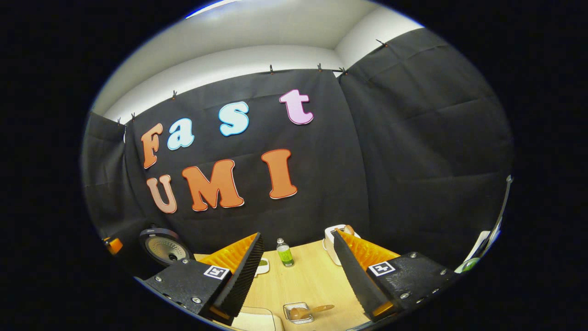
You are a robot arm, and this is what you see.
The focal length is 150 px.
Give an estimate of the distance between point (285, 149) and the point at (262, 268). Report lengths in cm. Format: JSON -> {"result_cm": 79.4}
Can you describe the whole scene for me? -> Two dark gripper jaws with orange ridged pieces and black-and-white markers reach over a light wooden table holding a green bottle and a few other small items. Behind the table hangs black cloth decorated with large letters in orange, blue and pink. A round fan-like object stands to the left, and a pale wall and ceiling show above the cloth.
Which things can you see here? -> Gripper jaws, a wooden table, a green bottle, a small tray-like item with something brown beside it, a white object, a round fan-like object, black cloth and big colourful letters.
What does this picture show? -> It shows a fisheye view of a gripper over a wooden table, with a black curtain behind it that has the colourful letters "Fast UMI" on it.
